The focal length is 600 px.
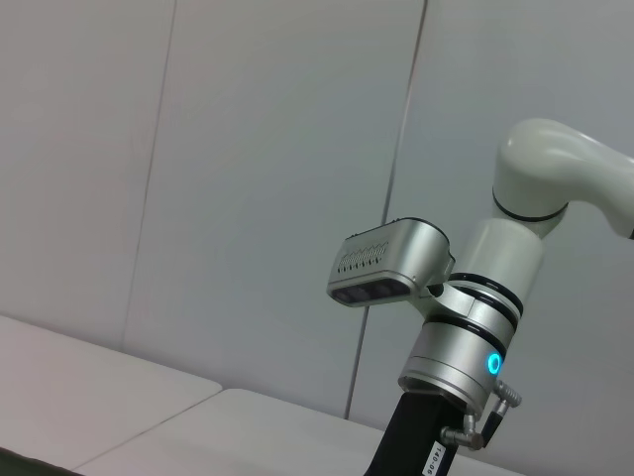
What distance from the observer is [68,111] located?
3.181 feet

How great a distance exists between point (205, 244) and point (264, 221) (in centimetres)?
10.1

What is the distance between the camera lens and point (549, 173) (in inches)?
17.10

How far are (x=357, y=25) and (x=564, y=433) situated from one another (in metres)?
0.60

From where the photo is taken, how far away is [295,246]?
86.6 centimetres

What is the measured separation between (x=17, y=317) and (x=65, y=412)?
382 mm

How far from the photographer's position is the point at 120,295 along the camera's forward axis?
37.71 inches

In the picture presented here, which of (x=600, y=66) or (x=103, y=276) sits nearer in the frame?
(x=600, y=66)

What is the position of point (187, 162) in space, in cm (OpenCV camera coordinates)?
(-18.4, -12.0, 91.1)

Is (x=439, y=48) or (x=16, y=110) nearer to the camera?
(x=439, y=48)

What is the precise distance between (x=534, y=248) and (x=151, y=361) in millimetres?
663

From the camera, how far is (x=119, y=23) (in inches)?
36.79

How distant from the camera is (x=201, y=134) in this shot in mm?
901

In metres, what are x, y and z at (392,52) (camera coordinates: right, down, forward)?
(0.110, -0.254, 0.812)

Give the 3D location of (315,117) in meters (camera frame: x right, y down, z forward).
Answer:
(0.007, -0.175, 0.847)

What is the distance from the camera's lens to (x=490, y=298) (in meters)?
0.44

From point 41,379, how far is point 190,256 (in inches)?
10.30

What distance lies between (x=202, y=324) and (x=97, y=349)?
0.18 meters

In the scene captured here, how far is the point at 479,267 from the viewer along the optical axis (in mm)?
449

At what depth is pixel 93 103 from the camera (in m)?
0.95
